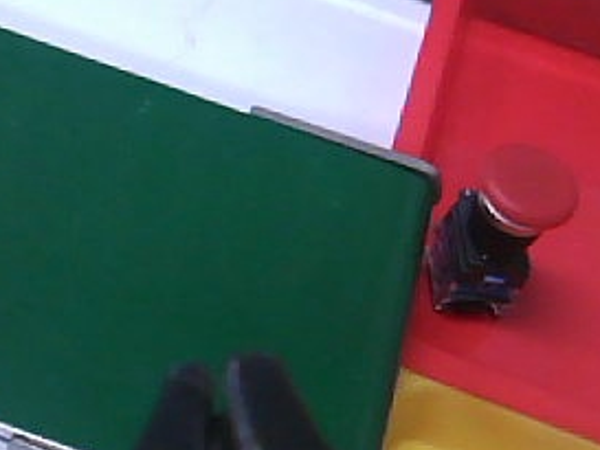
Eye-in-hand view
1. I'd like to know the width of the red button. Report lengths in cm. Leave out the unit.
3.6
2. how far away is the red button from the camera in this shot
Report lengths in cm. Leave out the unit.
40.7
